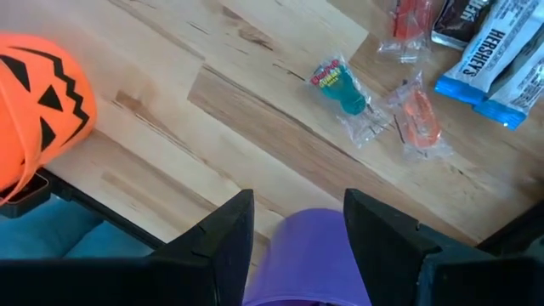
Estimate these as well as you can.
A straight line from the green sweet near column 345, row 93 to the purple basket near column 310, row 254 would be 0.13 m long.
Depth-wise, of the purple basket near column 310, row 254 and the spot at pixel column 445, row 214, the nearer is the purple basket near column 310, row 254.
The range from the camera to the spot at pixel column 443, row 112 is 0.22 m.
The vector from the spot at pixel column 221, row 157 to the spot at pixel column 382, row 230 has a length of 0.22 m.
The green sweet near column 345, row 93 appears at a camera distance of 0.22 m.
